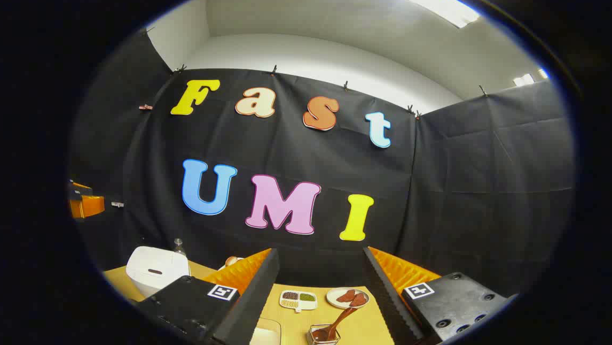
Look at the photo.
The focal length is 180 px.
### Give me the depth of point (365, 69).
1222 millimeters

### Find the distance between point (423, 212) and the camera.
817 millimeters

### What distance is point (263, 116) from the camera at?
943 millimeters

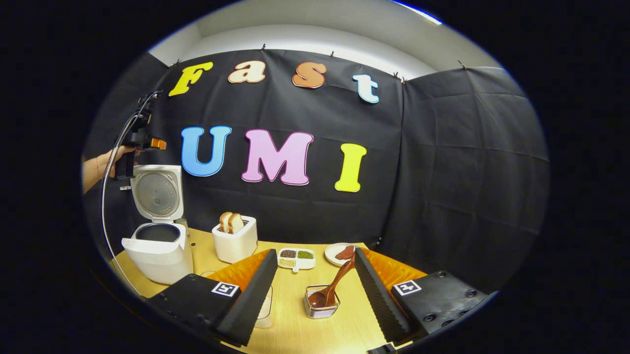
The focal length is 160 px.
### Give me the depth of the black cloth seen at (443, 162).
648 millimeters

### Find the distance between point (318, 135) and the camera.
832 millimeters

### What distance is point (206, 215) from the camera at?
764 millimeters

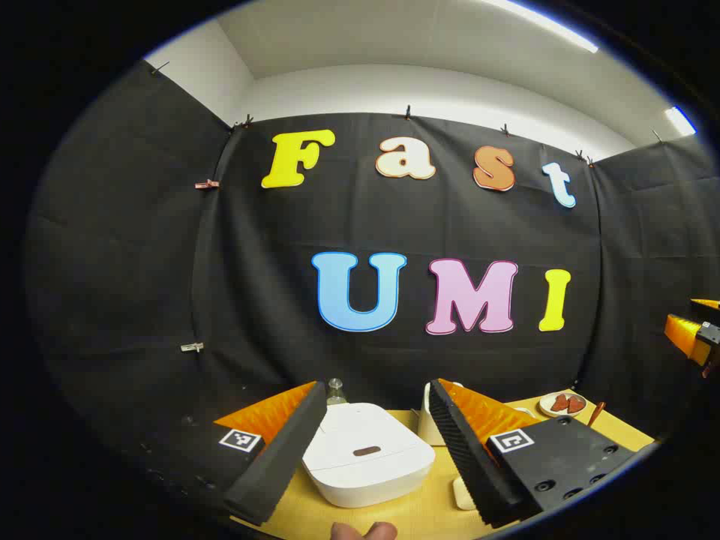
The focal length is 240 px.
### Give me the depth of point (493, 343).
780 millimeters

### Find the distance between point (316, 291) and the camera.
831 millimeters

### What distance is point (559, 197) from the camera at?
793 millimeters

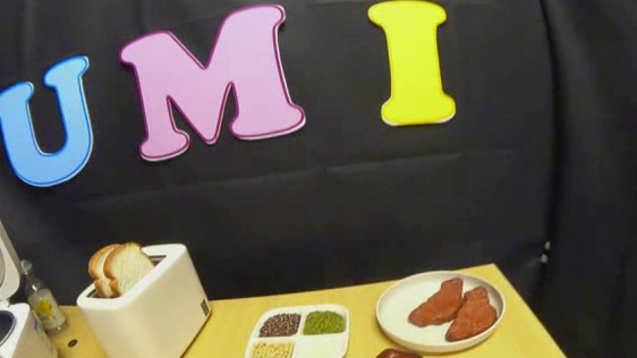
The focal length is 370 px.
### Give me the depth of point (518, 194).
735 millimeters

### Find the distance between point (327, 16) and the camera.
667 millimeters

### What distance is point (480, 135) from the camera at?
711 millimeters

